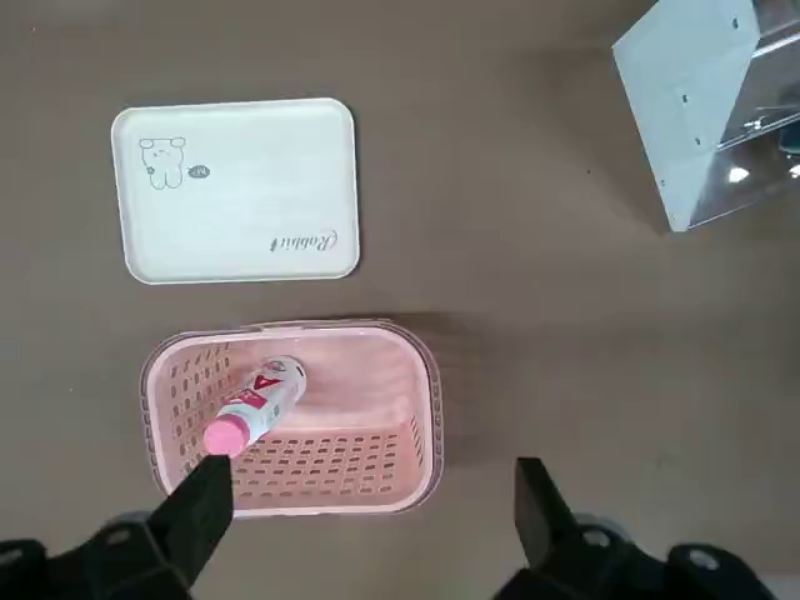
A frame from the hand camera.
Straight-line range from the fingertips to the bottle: 362 millimetres.
